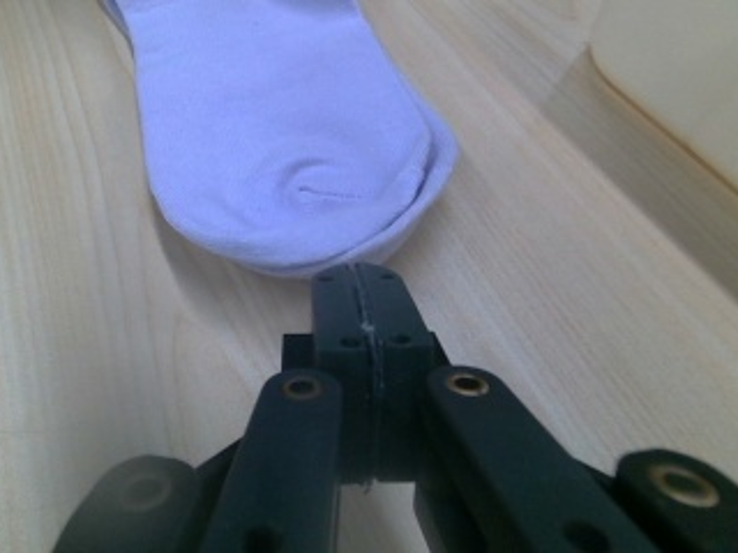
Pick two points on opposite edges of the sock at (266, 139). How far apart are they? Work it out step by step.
True size ≈ 9.2 cm
Opposite edges: (144, 139), (453, 139)
Apparent size = 453 − 144 = 309 px
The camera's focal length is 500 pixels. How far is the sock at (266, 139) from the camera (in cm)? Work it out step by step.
Distance = focal length × true size ÷ apparent size = 500 × 9.2 ÷ 309 = 14.9 cm
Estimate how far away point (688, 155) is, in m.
0.149
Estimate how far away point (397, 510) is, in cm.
10.9
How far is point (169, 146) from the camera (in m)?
0.151
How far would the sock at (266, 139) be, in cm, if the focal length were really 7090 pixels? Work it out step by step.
Distance = focal length × true size ÷ apparent size = 7090 × 9.2 ÷ 309 = 211.1 cm
